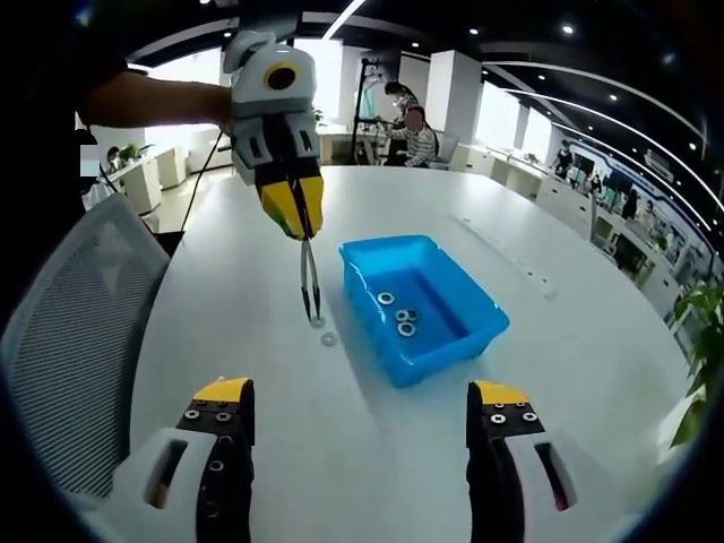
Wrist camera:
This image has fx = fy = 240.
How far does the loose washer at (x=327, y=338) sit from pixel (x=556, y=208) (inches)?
Roughly 100.7 inches.
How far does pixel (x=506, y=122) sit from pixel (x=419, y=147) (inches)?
Roughly 141.8 inches.
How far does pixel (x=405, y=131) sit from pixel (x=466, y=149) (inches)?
Roughly 63.2 inches.
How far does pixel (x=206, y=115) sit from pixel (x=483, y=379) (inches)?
Roughly 15.4 inches.
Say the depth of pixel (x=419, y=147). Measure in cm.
Roughly 200.3 centimeters.
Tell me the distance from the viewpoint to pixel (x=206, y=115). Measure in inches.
Roughly 6.5 inches.
